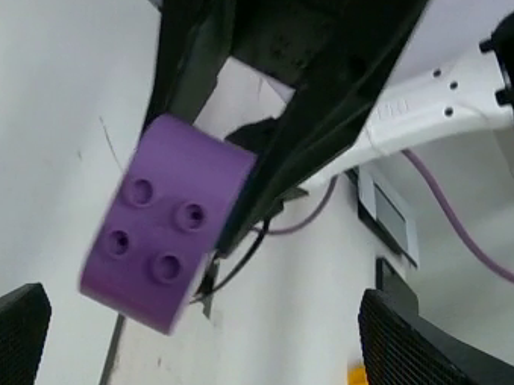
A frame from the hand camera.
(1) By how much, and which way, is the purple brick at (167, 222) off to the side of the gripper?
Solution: left 1.0 cm
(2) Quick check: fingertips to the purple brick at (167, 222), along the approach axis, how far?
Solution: 2.5 cm
